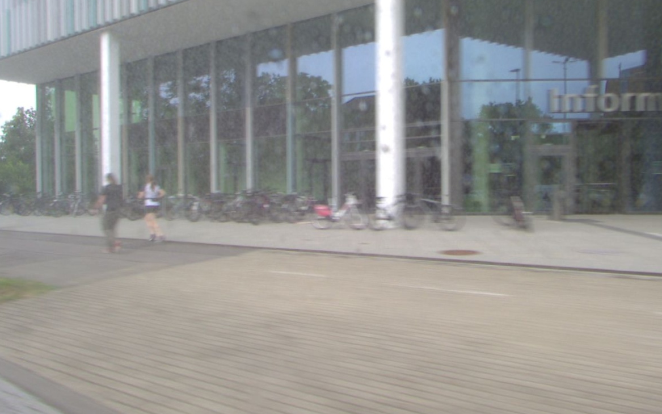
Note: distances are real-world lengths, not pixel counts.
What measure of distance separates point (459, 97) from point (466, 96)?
11.9 inches

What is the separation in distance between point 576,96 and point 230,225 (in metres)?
12.6

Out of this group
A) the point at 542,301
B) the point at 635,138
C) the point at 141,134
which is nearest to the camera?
the point at 542,301

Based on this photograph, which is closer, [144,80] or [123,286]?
[123,286]

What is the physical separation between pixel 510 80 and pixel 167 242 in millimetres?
12706

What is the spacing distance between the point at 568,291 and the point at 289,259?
5.17 meters

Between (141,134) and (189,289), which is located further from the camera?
(141,134)

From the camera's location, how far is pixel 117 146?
2490 cm

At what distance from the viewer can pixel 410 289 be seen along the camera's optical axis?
7.47m

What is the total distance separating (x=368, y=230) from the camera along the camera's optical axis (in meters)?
15.5

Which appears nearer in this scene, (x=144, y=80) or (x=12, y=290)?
(x=12, y=290)

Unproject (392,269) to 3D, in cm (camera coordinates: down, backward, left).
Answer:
(97, -902, -101)

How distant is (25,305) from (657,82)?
21.1 metres

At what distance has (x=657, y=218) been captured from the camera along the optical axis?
1743 centimetres

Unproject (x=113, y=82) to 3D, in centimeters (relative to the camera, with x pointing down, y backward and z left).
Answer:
(-529, -2476, 964)

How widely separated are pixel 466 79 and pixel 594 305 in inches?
564

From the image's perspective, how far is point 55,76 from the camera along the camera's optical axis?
3453 cm

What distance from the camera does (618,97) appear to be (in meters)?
19.0

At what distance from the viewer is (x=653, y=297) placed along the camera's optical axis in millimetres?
6616

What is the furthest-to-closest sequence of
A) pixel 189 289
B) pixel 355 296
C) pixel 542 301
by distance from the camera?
pixel 189 289 > pixel 355 296 > pixel 542 301

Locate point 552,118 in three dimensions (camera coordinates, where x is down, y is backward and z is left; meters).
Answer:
(-2.97, -19.26, -7.71)

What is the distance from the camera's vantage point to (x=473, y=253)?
1080 cm

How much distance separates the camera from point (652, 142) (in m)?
20.2
